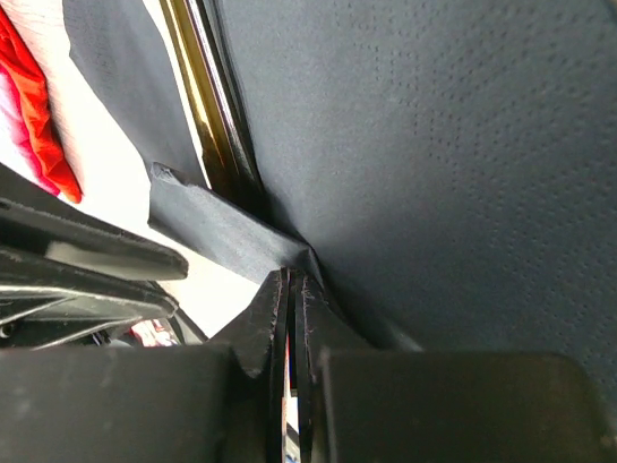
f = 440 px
[INFO] range to the spot at pixel (2, 417): 3.1 cm
[INFO] the spot at pixel (229, 189) to the spot at pixel (240, 31) straight line: 5.9 cm
[INFO] sensor-to-spot at pixel (31, 221) distance: 15.4 cm
[INFO] measured distance the spot at pixel (351, 82) to the spot at pixel (31, 221): 13.0 cm
[INFO] depth at the spot at pixel (229, 189): 15.0 cm
